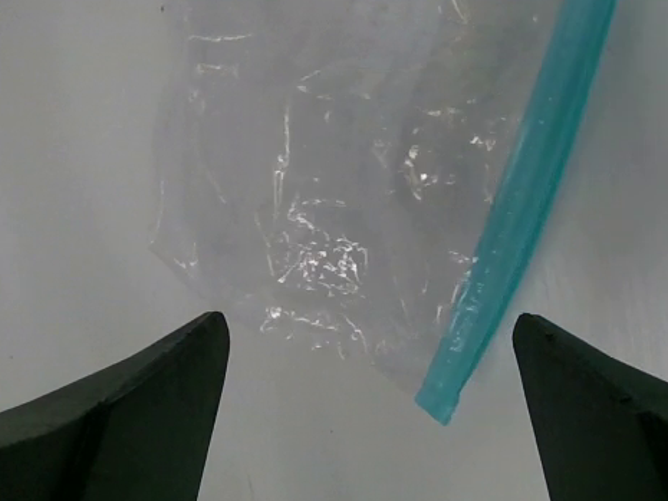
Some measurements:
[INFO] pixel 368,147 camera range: 24.7 centimeters
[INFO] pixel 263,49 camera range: 26.3 centimeters
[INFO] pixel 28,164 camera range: 36.2 centimeters
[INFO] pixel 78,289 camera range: 36.4 centimeters
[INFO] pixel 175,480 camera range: 11.6 centimeters
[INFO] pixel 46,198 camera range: 36.0 centimeters
